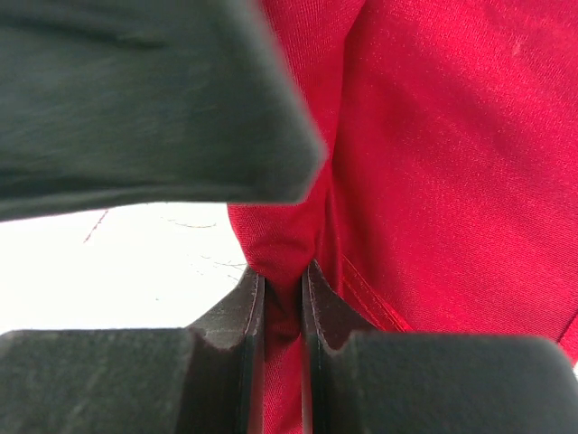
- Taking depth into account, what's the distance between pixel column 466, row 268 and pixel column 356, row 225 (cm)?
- around 4.4 cm
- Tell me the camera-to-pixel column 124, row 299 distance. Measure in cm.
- around 19.5 cm
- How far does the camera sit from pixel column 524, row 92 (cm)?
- around 11.5 cm
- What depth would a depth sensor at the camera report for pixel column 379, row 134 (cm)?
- around 13.4 cm
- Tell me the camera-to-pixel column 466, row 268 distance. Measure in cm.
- around 13.3 cm
